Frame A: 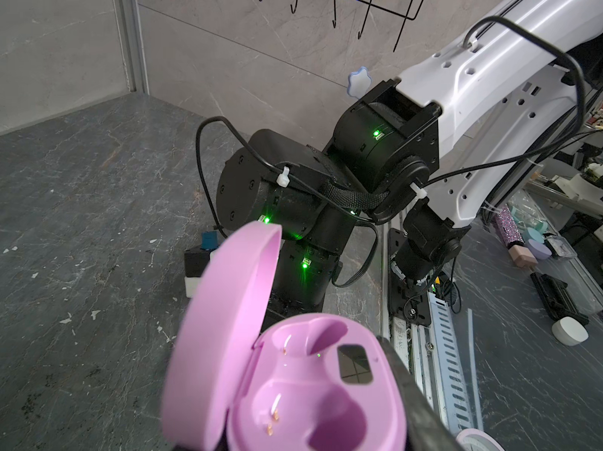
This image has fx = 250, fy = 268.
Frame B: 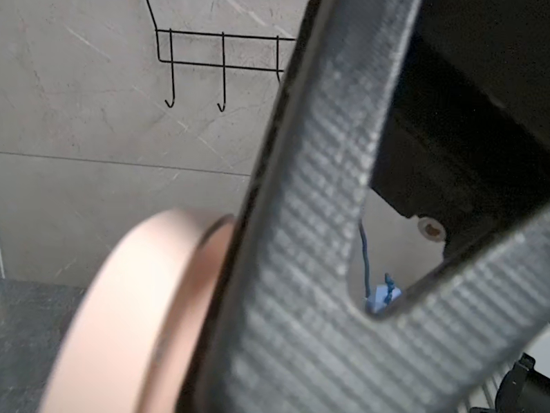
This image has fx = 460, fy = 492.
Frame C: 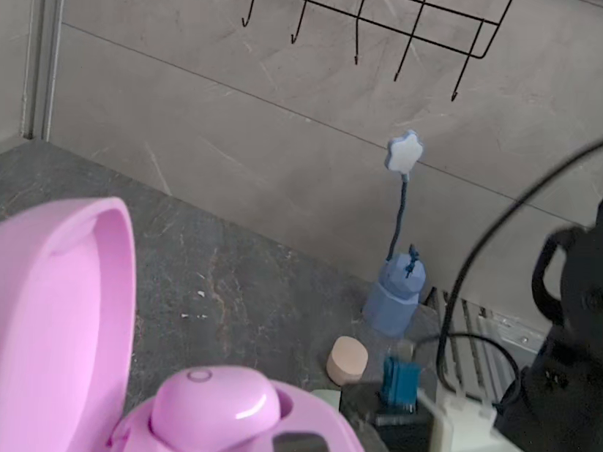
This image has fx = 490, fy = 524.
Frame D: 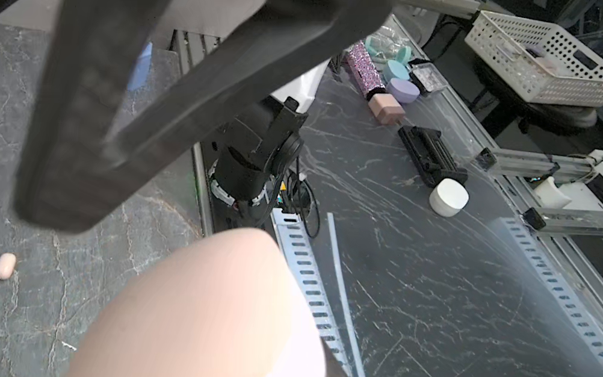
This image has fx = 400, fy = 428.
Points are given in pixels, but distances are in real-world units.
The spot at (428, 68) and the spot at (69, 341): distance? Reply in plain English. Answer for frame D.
Best guess: 804 mm.
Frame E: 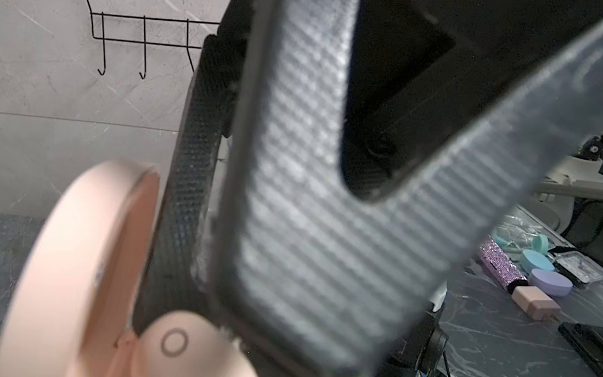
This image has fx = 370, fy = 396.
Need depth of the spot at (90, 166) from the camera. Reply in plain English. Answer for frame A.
I'd say 473 mm.
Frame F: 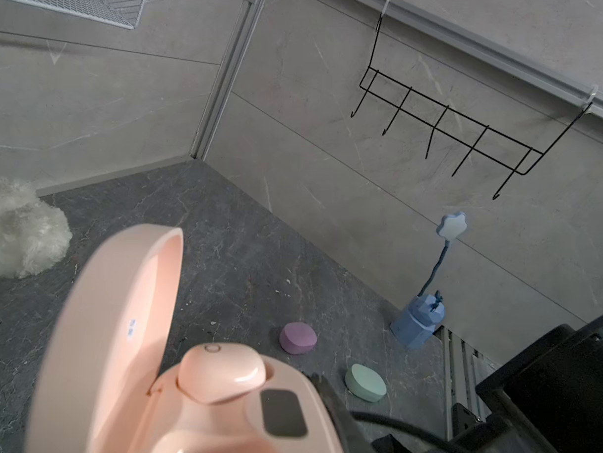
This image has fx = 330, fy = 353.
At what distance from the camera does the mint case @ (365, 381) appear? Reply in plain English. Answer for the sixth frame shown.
The depth is 533 mm.
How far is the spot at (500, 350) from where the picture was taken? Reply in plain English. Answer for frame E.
The camera is 641 mm from the spot at (500, 350).
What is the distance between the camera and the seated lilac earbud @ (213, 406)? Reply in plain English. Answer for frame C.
The seated lilac earbud @ (213, 406) sits about 79 mm away.
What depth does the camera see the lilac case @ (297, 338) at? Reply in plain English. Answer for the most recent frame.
Roughly 521 mm from the viewpoint.
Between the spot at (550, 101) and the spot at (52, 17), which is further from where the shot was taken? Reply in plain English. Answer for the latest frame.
I'd go with the spot at (550, 101).
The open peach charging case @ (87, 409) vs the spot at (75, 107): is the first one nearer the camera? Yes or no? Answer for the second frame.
Yes
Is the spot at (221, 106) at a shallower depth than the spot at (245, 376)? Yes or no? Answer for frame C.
No
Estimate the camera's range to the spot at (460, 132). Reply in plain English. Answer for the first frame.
Somewhere near 194 mm.
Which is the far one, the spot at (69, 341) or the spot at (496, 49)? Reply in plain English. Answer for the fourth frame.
The spot at (496, 49).
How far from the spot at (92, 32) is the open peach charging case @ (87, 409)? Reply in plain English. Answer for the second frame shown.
approx 717 mm
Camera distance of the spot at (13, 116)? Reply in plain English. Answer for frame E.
Roughly 599 mm from the viewpoint.
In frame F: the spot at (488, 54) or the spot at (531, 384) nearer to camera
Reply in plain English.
The spot at (531, 384) is nearer.
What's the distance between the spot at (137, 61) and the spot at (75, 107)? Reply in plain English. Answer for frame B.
Roughly 122 mm in a straight line.
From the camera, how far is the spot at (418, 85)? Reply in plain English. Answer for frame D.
The camera is 844 mm from the spot at (418, 85).
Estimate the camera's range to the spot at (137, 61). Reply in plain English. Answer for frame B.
Its depth is about 678 mm.
